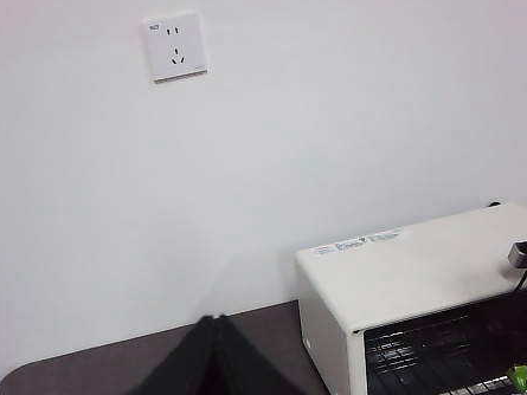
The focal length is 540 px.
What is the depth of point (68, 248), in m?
0.935
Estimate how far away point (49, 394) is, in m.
0.929
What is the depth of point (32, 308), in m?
0.967
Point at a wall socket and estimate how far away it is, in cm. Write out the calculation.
Pixel: (174, 38)
Endpoints: (148, 51), (203, 42)
Size in pixels = √((203 - 148)² + (51 - 42)²) = 56 px
Real size ≈ 8.6 cm
Distance from the camera = focal length · real size / size in pixels = 540 · 8.6 / 56 = 82.9 cm
